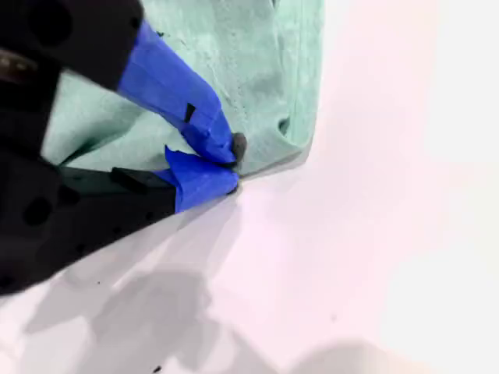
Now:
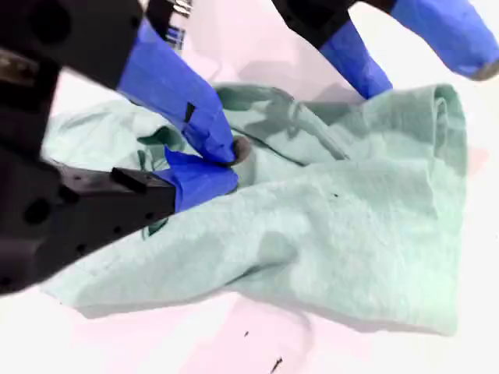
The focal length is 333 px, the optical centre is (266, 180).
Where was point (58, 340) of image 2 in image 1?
out of view
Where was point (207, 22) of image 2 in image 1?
out of view
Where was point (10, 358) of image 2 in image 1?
out of view
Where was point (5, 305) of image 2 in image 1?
out of view
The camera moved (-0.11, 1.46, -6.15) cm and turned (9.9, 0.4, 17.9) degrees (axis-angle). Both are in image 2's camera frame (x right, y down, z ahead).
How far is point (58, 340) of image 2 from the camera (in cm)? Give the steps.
Same point in image 1: out of view, so can't triangulate
Depth by eye ≈ 22.5 cm
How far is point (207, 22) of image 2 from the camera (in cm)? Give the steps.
Same point in image 1: out of view, so can't triangulate
Depth by eye ≈ 29.9 cm
